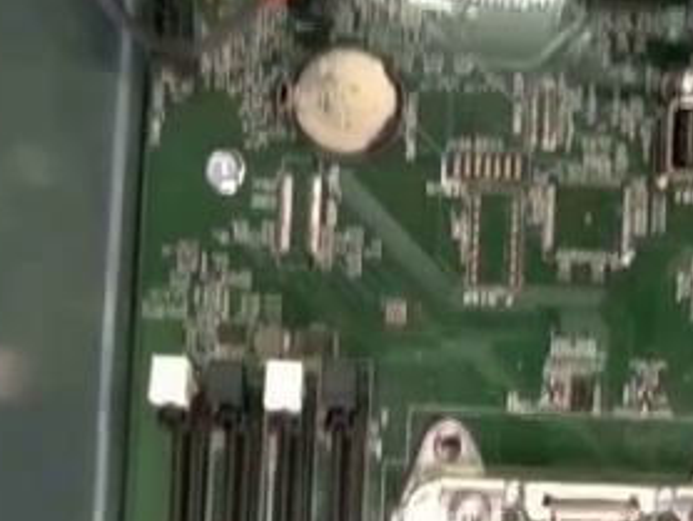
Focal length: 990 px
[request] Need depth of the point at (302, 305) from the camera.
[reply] 19.9 centimetres
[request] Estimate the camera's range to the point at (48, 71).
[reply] 17.0 centimetres
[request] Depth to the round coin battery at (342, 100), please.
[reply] 19.2 centimetres
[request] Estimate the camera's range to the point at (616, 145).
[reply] 19.1 centimetres
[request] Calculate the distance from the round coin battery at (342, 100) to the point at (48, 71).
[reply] 5.2 centimetres
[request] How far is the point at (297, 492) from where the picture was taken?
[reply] 19.5 centimetres
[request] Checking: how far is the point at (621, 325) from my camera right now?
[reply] 19.0 centimetres
